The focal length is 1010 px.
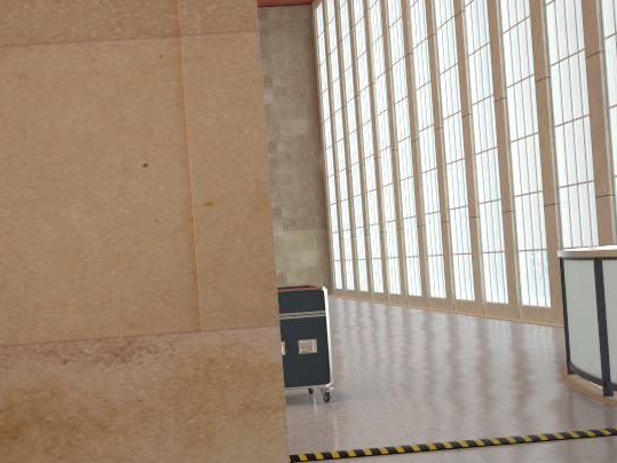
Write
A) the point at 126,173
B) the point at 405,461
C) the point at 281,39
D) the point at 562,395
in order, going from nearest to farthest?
the point at 126,173
the point at 405,461
the point at 562,395
the point at 281,39

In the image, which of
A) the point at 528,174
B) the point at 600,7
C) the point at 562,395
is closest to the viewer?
the point at 562,395

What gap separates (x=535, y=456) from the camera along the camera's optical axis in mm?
9243

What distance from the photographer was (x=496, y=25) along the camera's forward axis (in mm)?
32352

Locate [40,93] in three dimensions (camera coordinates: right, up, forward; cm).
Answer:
(-185, 96, 691)

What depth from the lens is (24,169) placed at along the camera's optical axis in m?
6.87

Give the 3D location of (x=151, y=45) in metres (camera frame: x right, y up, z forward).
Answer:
(-1.10, 1.30, 7.05)

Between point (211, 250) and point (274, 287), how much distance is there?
511mm

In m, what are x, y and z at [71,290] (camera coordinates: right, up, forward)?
(-1.64, -0.41, 6.89)

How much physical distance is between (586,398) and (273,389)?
6.57m

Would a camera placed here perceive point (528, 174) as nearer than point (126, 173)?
No

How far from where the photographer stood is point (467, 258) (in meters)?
36.9

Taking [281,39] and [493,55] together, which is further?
[281,39]

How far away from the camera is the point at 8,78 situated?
22.6 feet

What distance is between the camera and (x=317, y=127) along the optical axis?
6224 centimetres

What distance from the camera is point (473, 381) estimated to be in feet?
48.3

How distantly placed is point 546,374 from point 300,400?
3774mm

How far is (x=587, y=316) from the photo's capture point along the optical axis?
13028mm

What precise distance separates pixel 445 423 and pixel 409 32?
3249 centimetres

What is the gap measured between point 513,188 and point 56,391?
1048 inches

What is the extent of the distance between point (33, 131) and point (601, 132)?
21.0 meters

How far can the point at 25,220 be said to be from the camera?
6860mm

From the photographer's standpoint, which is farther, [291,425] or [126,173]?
[291,425]
